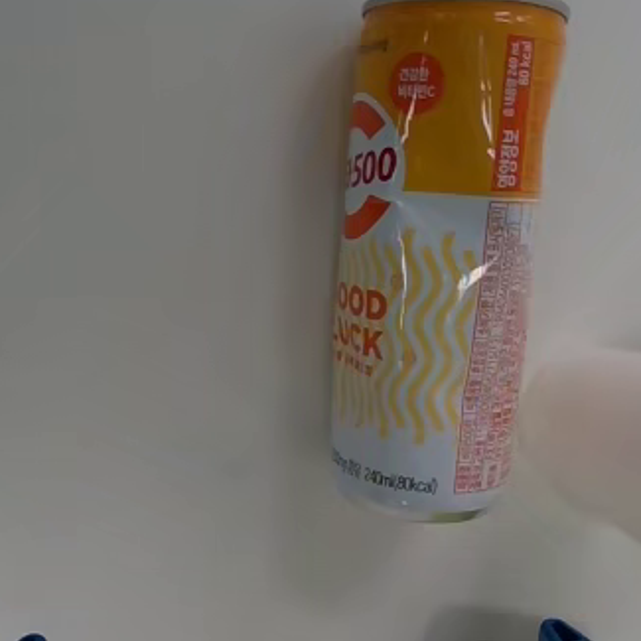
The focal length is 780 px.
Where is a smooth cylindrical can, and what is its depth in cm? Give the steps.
Position in the image: (430, 251)
Opposite edges: (340, 240), (528, 265)
Span in pixels = √((528 − 340)² + (265 − 240)²) = 190 px
Real span ≈ 4.9 cm
Depth = focal length × real span ÷ span in pixels = 780 × 4.9 ÷ 190 = 20.1 cm
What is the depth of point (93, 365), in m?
0.211
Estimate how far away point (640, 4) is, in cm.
24.8
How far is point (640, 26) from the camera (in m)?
0.250
